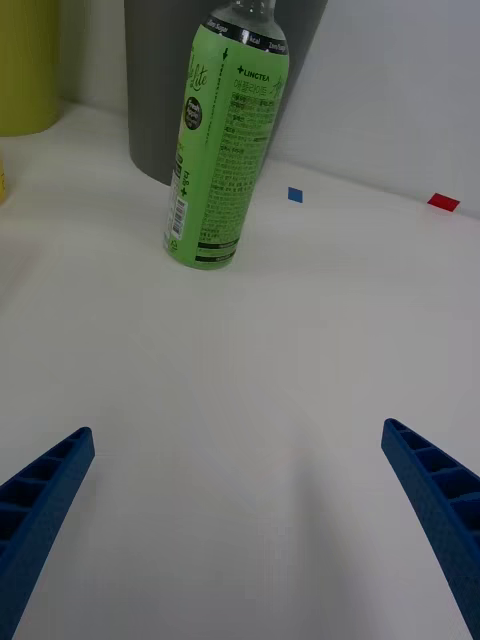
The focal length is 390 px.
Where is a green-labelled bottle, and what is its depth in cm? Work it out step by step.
Location: (221, 149)
Edges: (180, 126), (269, 139)
Size in pixels = √((269 − 180)² + (139 − 126)²) = 90 px
Actual size ≈ 6.2 cm
Depth = focal length × actual size ÷ size in pixels = 390 × 6.2 ÷ 90 = 26.9 cm
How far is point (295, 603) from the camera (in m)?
0.17
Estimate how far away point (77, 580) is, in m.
0.16
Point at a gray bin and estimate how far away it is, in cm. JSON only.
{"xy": [164, 90], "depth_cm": 36.2}
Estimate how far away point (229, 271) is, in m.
0.34
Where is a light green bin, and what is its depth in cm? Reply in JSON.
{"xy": [28, 64], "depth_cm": 38.7}
